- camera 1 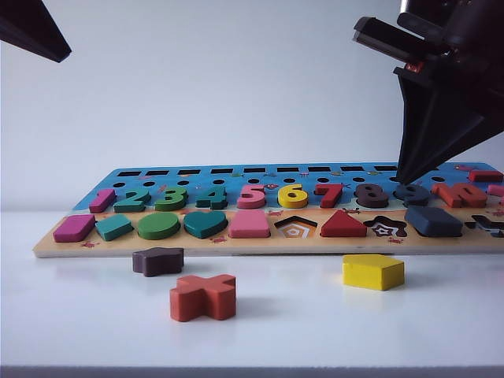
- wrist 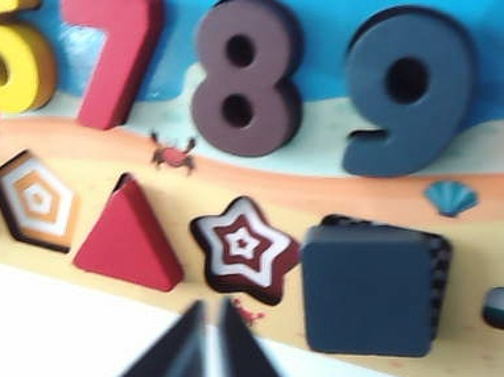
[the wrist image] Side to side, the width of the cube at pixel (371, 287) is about 37 mm.
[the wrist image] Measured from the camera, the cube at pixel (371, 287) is 148 mm away.
